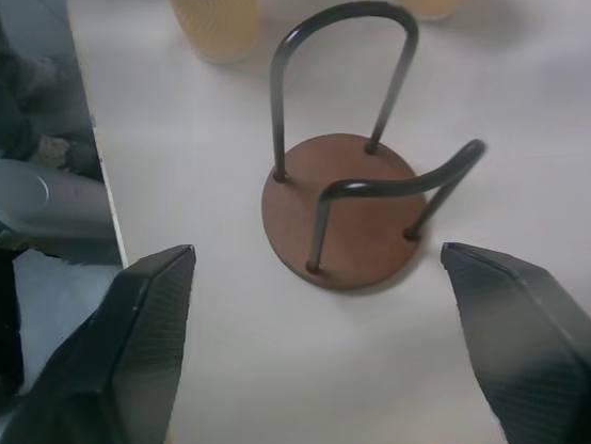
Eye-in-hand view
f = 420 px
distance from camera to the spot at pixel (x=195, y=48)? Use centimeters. Its depth is about 30.1cm.
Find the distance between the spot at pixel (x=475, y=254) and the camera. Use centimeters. Around 9.3cm.
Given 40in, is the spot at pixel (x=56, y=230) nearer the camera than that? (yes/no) yes
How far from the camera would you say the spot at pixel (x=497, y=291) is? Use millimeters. Approximately 81mm.
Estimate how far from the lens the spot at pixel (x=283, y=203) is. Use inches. It's roughly 10.7in from the lens.
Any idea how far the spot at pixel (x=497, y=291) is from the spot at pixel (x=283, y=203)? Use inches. Approximately 7.8in.
